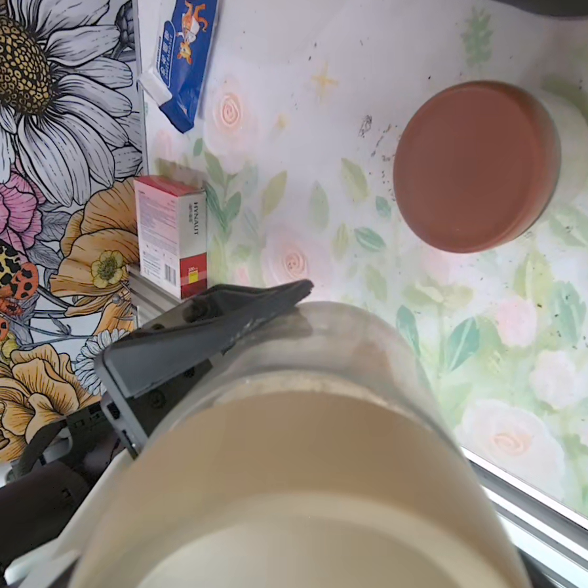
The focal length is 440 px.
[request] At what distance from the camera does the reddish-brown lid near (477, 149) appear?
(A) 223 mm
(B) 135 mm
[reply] A
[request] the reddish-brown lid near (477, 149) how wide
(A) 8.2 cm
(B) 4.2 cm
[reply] A
